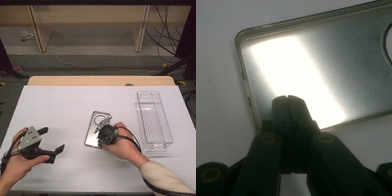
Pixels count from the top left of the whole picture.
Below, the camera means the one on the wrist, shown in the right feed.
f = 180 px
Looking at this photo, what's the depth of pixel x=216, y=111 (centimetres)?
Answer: 10.8 cm
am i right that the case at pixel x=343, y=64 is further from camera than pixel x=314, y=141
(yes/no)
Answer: yes
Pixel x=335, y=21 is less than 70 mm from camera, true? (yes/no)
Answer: no
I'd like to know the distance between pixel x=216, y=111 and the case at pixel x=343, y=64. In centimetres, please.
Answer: 9.2 cm
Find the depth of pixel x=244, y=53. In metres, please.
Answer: 0.119 m
